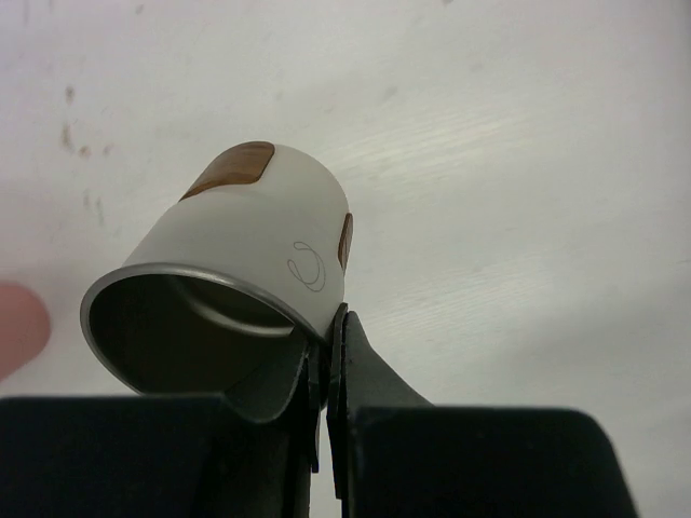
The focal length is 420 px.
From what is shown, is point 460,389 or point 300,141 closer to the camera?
point 300,141

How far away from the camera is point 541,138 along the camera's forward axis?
0.944 ft

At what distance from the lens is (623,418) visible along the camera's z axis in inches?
12.65

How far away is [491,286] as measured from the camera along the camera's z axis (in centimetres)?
30.1

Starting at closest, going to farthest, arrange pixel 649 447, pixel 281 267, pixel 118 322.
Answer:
pixel 281 267
pixel 118 322
pixel 649 447

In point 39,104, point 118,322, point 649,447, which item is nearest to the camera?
point 118,322

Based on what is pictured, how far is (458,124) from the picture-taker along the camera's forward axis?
0.931ft

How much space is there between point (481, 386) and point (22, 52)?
38.3 cm

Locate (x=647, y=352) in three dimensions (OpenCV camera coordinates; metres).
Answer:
(0.223, 0.068, 0.315)

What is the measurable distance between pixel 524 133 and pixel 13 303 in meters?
0.35

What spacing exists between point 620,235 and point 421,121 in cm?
16.6

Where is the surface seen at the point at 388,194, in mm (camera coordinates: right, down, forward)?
(25, -46, 288)

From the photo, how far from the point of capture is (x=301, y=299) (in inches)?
4.55

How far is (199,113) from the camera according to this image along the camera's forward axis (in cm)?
27.5

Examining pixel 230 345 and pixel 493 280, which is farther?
pixel 493 280

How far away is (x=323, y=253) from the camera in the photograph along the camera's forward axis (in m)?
0.14

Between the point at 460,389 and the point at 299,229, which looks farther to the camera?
the point at 460,389

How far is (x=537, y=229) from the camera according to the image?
29.7cm

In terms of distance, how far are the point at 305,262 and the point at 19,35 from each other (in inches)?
11.01

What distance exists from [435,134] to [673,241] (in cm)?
19.2

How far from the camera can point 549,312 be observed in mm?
306

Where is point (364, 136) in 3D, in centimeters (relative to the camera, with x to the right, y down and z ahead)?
(0.8, -8.4, 28.2)

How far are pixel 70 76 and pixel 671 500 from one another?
540 millimetres
